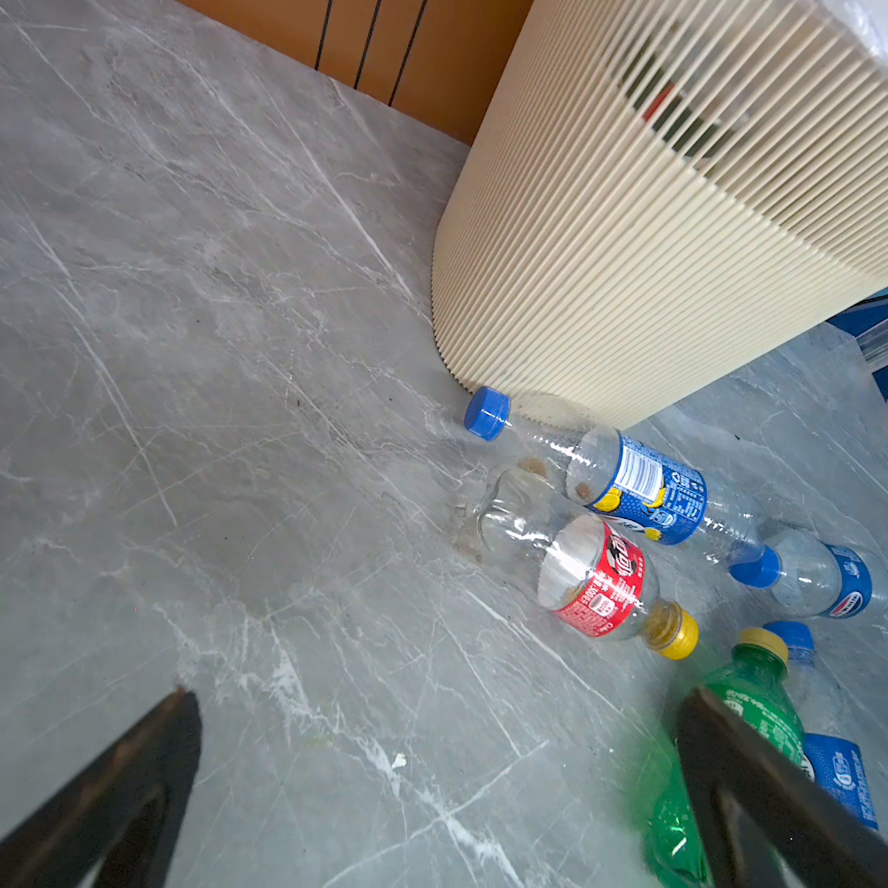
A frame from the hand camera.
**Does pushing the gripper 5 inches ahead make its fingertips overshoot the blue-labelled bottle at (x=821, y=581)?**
No

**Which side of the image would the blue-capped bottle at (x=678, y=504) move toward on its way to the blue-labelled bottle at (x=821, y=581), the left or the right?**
Right

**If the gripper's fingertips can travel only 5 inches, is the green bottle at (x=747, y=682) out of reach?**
Yes

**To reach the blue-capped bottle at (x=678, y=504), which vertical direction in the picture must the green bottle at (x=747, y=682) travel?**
Up

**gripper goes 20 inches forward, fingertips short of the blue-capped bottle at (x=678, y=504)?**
No

